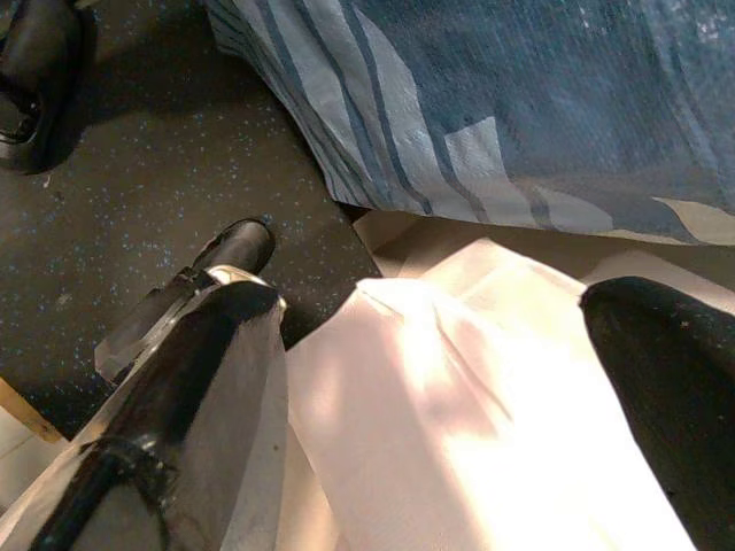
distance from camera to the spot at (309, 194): 62.0cm.
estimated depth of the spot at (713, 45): 13.7cm.
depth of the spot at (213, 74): 56.1cm.
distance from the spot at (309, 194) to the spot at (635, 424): 56.5cm.
